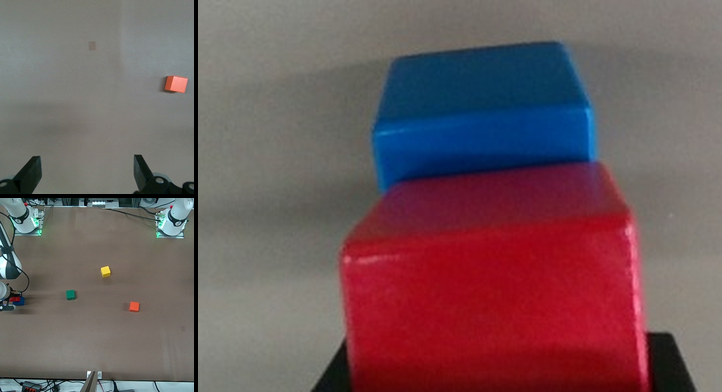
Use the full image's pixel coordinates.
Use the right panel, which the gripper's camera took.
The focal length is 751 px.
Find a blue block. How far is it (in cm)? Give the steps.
Position in the image: (481, 114)
Edges: (375, 126), (587, 95)
Size in pixels = √((587 − 375)² + (126 − 95)²) = 214 px
Real size ≈ 4.8 cm
Distance from the camera = focal length × real size / size in pixels = 751 × 4.8 / 214 = 16.8 cm
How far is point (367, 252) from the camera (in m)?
0.128
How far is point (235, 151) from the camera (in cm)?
20.9
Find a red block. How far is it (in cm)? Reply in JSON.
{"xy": [497, 354], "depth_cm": 12.7}
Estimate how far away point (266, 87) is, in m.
0.204
